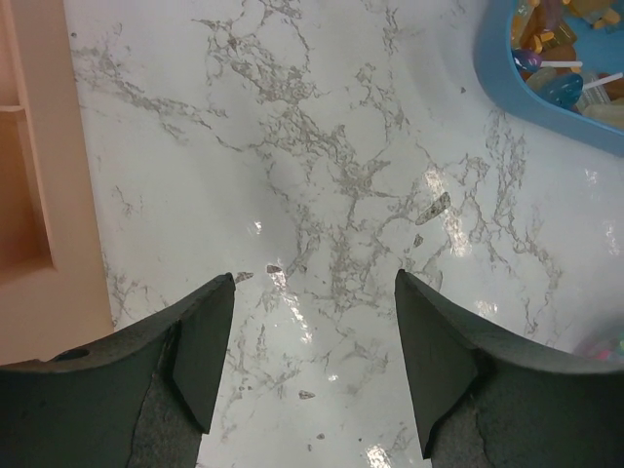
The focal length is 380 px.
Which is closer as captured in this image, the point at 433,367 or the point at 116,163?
the point at 433,367

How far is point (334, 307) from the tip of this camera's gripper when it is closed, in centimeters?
10.2

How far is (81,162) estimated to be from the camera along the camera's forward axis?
221mm

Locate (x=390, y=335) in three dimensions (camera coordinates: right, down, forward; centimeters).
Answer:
(4.8, 6.6, 25.0)

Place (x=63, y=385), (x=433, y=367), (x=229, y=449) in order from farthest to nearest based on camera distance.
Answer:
1. (x=229, y=449)
2. (x=433, y=367)
3. (x=63, y=385)

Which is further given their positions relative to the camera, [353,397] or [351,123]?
[353,397]

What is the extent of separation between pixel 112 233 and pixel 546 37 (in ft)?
0.90

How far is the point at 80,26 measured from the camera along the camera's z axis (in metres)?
0.21

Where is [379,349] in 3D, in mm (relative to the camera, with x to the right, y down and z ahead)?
(41, 75, 252)

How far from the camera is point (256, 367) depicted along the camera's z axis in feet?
0.83

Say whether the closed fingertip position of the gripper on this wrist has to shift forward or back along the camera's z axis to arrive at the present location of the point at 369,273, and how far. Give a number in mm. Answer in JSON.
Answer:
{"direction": "forward", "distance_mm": 93}

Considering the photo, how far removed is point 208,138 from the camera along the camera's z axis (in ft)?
0.74

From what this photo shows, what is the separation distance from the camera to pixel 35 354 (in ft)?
0.58

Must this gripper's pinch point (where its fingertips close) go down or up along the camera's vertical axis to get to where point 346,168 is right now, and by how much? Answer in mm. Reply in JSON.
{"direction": "up", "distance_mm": 59}

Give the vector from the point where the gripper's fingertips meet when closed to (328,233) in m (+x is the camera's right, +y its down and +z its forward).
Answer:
(0.008, -0.020, 0.088)

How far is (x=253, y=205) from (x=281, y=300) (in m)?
0.06

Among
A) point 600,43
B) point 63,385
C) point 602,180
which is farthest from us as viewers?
point 602,180

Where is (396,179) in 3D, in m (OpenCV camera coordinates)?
(0.048, -0.034, 0.232)

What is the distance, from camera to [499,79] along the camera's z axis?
193 millimetres

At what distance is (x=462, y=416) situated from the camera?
0.267 ft

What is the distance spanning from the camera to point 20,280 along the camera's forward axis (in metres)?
0.17

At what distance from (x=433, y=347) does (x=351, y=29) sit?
18.7 cm

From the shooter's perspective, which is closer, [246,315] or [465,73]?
[465,73]

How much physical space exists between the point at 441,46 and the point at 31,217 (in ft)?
0.84

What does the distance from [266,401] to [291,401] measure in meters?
0.02

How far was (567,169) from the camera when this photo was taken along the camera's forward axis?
9.09 inches

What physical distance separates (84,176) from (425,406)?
0.723ft
